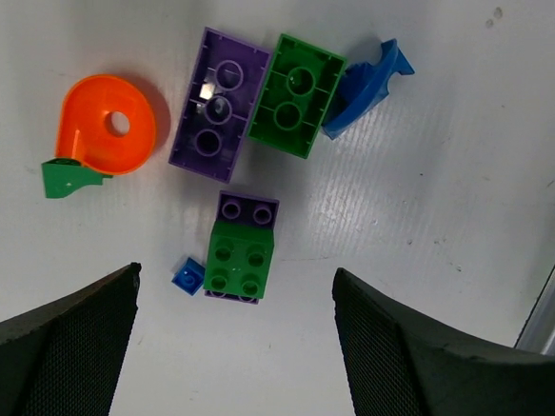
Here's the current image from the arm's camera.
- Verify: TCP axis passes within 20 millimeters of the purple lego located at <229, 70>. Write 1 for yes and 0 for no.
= 0
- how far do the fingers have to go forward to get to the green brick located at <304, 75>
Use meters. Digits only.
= 0.081
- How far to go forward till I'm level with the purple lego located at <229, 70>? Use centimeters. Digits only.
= 8.4
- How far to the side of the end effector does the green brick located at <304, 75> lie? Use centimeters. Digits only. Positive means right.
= +3.0
